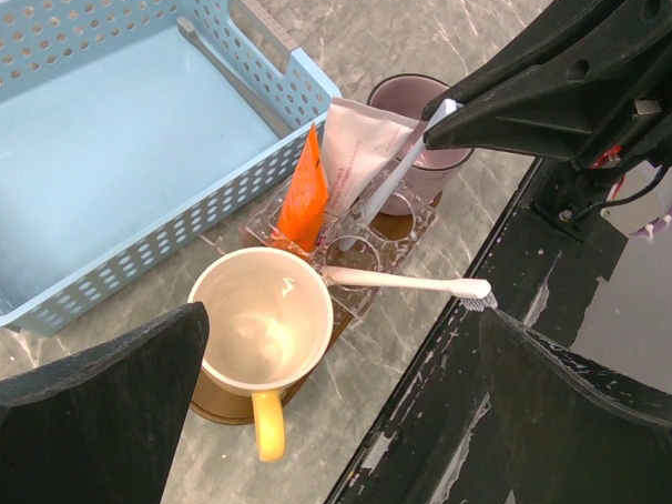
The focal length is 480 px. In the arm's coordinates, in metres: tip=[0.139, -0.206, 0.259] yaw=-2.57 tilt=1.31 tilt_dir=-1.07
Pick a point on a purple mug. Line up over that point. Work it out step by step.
Purple mug: at (406, 91)
Going straight down, the gripper lands at: (290, 380)
Error right in the image ≈ 0.077 m
Error up in the image ≈ 0.232 m
Image right, in the arm's axes = (cos(yaw), sin(yaw)) = (cos(-2.57), sin(-2.57)) = (-0.841, -0.541)
Image up, in the arm's axes = (-sin(yaw), cos(yaw)) = (0.541, -0.841)
Move = error right · image right + error up · image up = 0.077 · (-0.841, -0.541) + 0.232 · (0.541, -0.841) = (0.061, -0.237) m
Target = tip + move = (0.139, -0.206) + (0.061, -0.237) = (0.200, -0.443) m
Distance to move = √(0.061² + (-0.237)²) = 0.245 m
Already lined up (within 0.02 m)? 0.245 ≥ 0.02, so no
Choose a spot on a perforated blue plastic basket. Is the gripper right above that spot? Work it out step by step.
Perforated blue plastic basket: at (83, 144)
Going straight down, the gripper lands at: (290, 380)
Error right in the image ≈ -0.175 m
Error up in the image ≈ 0.204 m
Image right, in the arm's axes = (cos(yaw), sin(yaw)) = (cos(-2.57), sin(-2.57)) = (-0.841, -0.541)
Image up, in the arm's axes = (-sin(yaw), cos(yaw)) = (0.541, -0.841)
Move = error right · image right + error up · image up = -0.175 · (-0.841, -0.541) + 0.204 · (0.541, -0.841) = (0.258, -0.077) m
Target = tip + move = (0.139, -0.206) + (0.258, -0.077) = (0.397, -0.283) m
Distance to move = √(0.258² + (-0.077)²) = 0.269 m
Lined up (within 0.02 m)? 0.269 ≥ 0.02, so no
